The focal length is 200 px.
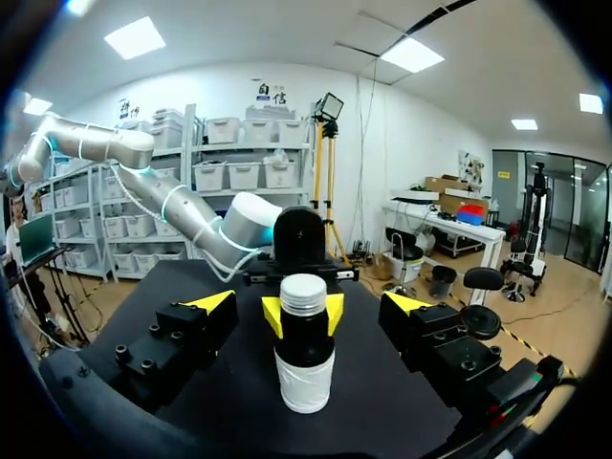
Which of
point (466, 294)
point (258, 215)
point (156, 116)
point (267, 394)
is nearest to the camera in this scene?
point (267, 394)

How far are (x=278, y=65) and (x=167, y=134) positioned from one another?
1572mm

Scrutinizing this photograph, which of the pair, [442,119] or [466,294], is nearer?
[466,294]

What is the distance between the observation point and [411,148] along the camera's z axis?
257.8cm

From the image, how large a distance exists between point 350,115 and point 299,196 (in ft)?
4.113

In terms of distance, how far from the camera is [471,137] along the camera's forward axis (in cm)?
295.5

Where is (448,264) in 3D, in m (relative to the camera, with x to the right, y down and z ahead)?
(1.907, 0.520, 2.304)

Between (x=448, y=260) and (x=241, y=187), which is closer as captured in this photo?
(x=241, y=187)

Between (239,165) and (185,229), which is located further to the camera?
(239,165)

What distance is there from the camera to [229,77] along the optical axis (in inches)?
70.05

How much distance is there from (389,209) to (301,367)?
2334mm

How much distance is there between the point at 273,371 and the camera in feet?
0.849

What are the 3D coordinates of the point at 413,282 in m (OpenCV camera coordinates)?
(1.133, 0.613, 1.963)

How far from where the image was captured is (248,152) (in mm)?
1986

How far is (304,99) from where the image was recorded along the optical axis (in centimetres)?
208.2

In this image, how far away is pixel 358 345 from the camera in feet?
1.044

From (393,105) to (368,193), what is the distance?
1.408 meters

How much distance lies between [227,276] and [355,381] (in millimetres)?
324

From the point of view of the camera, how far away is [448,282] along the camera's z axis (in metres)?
1.513

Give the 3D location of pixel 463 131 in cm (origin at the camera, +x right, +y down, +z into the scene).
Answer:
(306.4, -192.3, 284.7)

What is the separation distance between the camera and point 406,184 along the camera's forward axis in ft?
8.782

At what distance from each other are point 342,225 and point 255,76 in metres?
2.187

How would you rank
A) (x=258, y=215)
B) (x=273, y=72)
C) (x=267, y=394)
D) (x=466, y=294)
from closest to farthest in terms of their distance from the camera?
1. (x=267, y=394)
2. (x=258, y=215)
3. (x=466, y=294)
4. (x=273, y=72)
